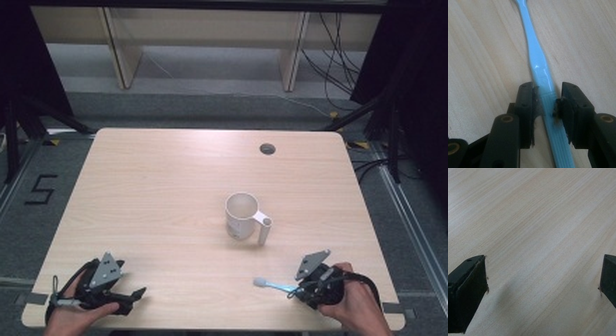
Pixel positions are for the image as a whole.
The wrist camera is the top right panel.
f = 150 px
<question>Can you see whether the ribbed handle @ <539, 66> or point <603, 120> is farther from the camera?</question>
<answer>ribbed handle @ <539, 66></answer>
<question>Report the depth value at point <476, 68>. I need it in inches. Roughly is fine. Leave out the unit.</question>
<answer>5</answer>
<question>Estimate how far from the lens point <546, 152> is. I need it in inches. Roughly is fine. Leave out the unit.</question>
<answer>5</answer>
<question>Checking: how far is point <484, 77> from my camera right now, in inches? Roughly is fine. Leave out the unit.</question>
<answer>5</answer>
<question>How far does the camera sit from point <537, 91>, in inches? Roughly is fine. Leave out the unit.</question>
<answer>4</answer>
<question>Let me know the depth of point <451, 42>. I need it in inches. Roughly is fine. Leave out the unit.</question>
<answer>5</answer>
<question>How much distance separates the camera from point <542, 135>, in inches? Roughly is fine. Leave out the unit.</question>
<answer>4</answer>
